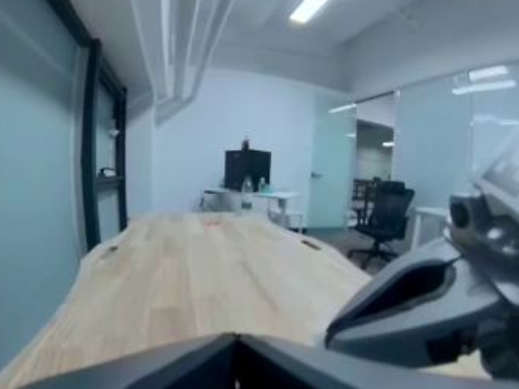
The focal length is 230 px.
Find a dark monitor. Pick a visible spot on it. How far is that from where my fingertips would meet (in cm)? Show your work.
Where the fingertips would meet: pixel (249, 328), depth ≈ 11.0 cm
Dark monitor: pixel (245, 165), depth ≈ 250.5 cm
Ahead = object depth − fingertip depth = 250.5 − 11.0 = 239.5 cm
Right of the fingertips ≈ 12.9 cm
Down from the fingertips ≈ -66.7 cm
Straight-line distance = √(ahead² + right² + down²) = √(239.5² + 12.9² + (-66.7)²) = 248.9 cm
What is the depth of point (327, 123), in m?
3.610
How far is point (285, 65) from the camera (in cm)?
325.6
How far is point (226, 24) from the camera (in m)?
2.877
